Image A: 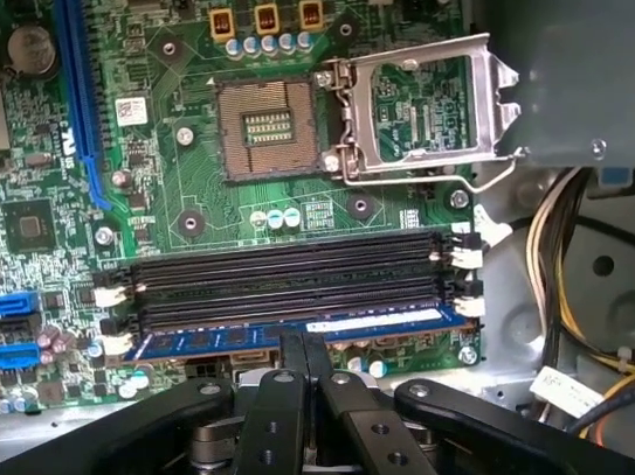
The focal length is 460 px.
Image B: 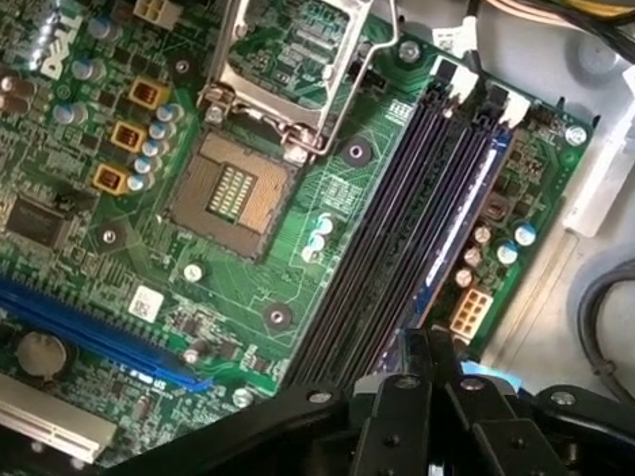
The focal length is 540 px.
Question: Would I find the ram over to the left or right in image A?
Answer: left

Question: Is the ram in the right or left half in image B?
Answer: right

